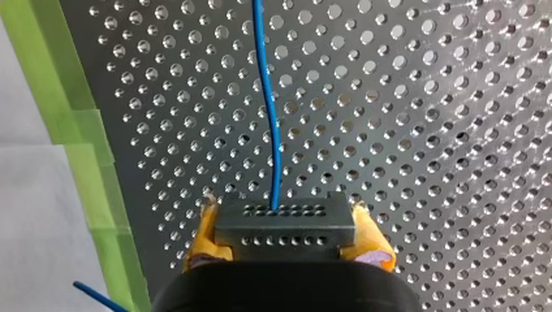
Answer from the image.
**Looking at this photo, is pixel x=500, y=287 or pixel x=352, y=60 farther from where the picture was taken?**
pixel x=500, y=287

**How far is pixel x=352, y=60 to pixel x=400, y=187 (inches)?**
4.2

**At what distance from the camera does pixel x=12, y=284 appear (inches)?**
16.3

